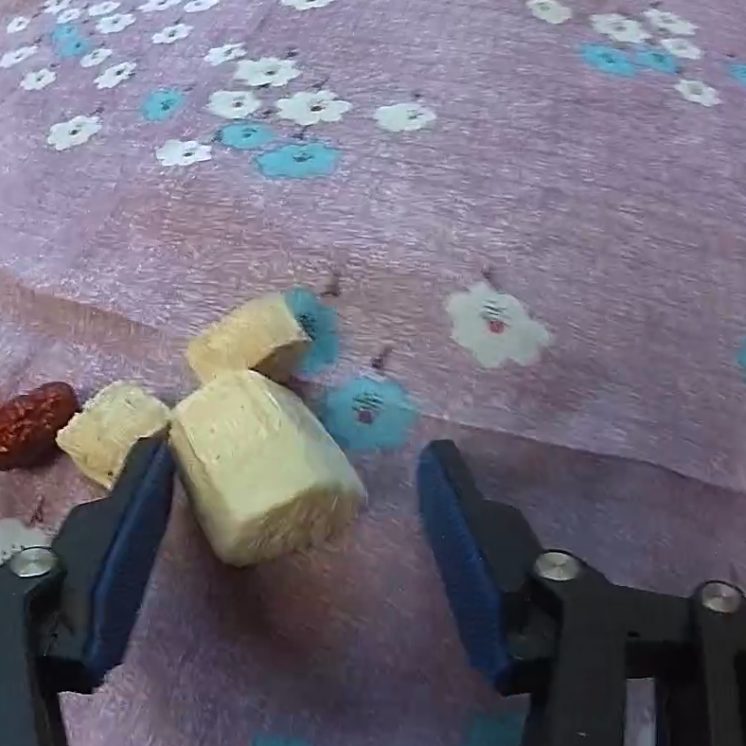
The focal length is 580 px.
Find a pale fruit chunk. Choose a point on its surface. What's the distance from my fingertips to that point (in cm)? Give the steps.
Where the fingertips would meet: pixel (293, 461), depth ≈ 12.9 cm
Pale fruit chunk: pixel (270, 483), depth ≈ 10.0 cm
Forward = object depth − fingertip depth = 10.0 − 12.9 = -2.9 cm
Right of the fingertips ≈ -0.4 cm
Down from the fingertips ≈ -0.4 cm
Straight-line distance = √(forward² + right² + down²) = √((-2.9)² + (-0.4)² + (-0.4)²) = 3.0 cm
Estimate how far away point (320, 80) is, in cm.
21.5
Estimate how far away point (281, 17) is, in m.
0.248
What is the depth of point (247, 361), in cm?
12.1
